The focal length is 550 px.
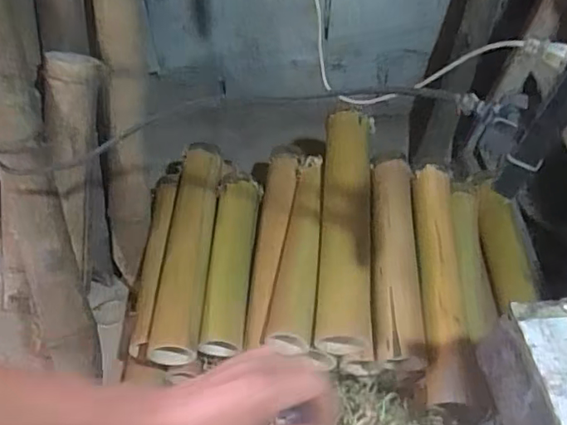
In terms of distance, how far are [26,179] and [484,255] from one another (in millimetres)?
762

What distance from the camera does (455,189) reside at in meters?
0.970

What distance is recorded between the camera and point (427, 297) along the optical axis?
0.840 meters

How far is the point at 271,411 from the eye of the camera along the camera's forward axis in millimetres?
380

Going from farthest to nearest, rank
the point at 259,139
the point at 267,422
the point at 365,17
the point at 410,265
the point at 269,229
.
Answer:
1. the point at 259,139
2. the point at 365,17
3. the point at 269,229
4. the point at 410,265
5. the point at 267,422

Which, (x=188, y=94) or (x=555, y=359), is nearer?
(x=555, y=359)

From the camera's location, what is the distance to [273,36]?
1.219 metres

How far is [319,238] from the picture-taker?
90.1cm

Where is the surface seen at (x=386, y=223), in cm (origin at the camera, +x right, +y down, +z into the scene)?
(16.5, 1.8, 88.4)

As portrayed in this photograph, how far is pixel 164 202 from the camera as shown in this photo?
102.9cm

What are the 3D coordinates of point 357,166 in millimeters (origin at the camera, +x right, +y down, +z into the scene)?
(125, -78, 931)

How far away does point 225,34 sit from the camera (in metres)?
1.199

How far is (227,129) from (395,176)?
52.4 cm

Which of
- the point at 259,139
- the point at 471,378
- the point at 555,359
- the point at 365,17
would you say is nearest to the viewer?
the point at 555,359

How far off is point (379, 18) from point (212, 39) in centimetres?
36.7

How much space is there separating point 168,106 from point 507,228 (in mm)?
774

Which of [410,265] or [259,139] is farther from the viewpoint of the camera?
[259,139]

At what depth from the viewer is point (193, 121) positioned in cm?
129.3

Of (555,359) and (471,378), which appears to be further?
(471,378)

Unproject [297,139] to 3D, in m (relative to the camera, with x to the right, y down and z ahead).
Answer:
(0.034, -0.175, 1.334)

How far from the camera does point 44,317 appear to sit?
85.4 cm

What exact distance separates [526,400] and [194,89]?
984 millimetres

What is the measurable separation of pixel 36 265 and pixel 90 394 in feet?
1.603
